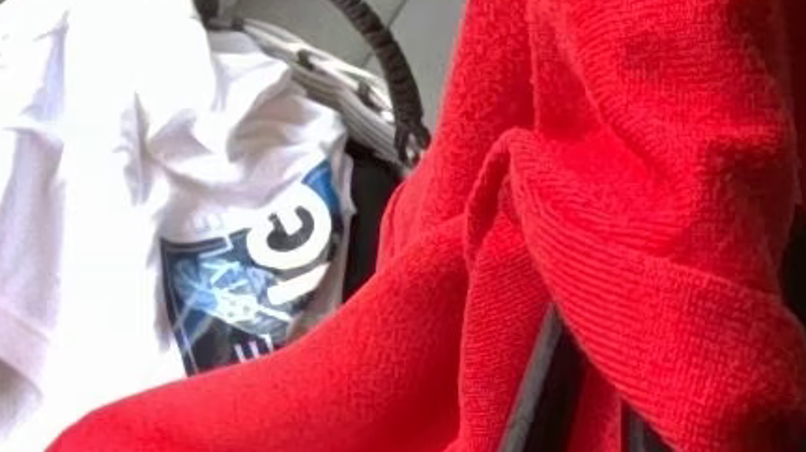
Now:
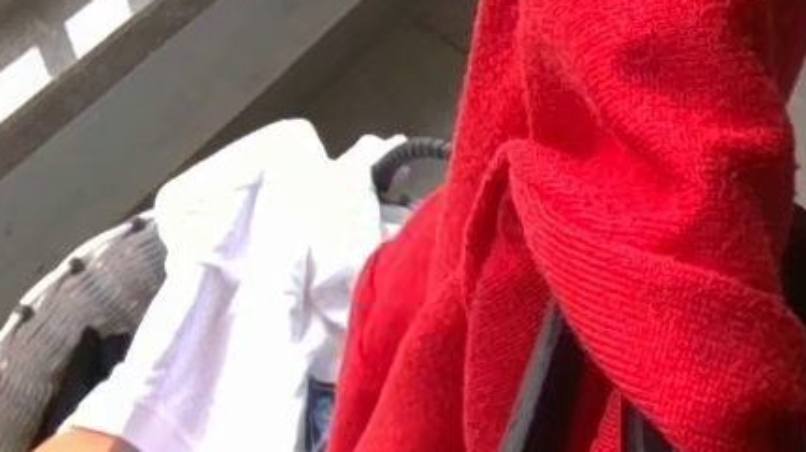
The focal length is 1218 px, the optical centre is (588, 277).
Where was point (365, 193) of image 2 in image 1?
[189, 21]
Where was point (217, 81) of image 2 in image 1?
out of view
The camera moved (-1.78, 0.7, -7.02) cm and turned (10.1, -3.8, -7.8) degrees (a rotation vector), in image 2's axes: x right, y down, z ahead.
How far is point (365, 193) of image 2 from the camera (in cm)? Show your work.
In image 1: (189, 21)
Lens distortion: small
Corrected for the turn = (189, 21) rotated by (-10.1, 3.8, 7.8) degrees = (307, 198)
Shift in x = 307 - 365 = -58 px
Pixels from centre = 307 - 588 = -281 px
Depth = (focal length × move right - pixels from centre × move ahead) / shift = (1218 × (-1.78) - (-281) × (-7.02)) / (-58) = (-2168.04 - 1972.62) / (-58) = -4140.66 / (-58) = 71.4 cm
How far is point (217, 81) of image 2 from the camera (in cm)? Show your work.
In image 1: out of view, so can't triangulate
Depth ≈ 102.5 cm
